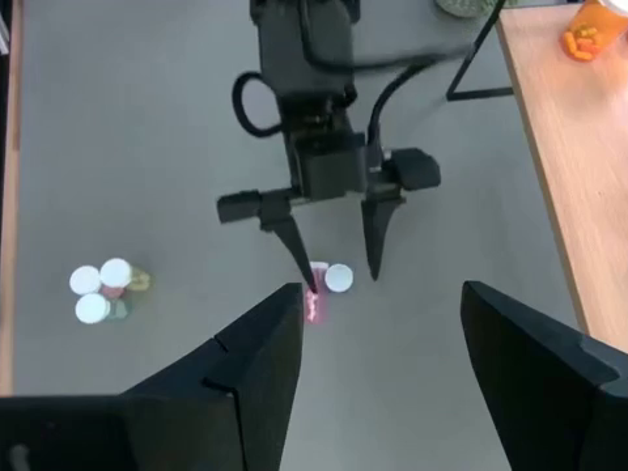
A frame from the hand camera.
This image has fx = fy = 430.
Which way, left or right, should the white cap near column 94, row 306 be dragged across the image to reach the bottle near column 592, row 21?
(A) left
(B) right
B
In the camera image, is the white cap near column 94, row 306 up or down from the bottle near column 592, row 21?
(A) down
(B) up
A
